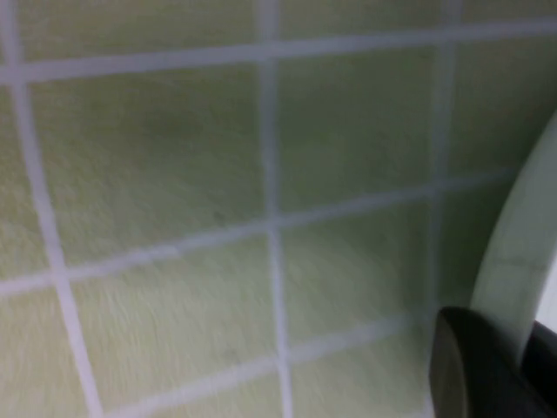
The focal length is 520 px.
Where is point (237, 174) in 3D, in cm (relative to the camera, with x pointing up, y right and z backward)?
(1.0, -0.9, -12.8)

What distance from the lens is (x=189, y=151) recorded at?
12.3 centimetres

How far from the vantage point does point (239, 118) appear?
0.125 metres

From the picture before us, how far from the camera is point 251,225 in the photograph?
133 millimetres

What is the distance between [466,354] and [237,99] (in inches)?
2.89

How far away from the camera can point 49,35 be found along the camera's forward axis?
0.106 m

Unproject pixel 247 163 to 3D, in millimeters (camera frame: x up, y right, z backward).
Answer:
(13, -7, -129)

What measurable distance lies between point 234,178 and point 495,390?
0.074m

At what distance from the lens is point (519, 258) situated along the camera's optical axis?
0.336ft

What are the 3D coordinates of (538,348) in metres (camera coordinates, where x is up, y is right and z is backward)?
(-0.023, 0.046, -0.092)

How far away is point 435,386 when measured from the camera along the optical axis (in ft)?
0.368

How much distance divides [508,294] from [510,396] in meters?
0.029

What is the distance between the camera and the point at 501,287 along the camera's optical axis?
0.342 feet

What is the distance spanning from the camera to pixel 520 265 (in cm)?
10.2

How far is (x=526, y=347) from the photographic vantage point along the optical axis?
0.309 feet

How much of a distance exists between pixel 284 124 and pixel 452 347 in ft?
0.211
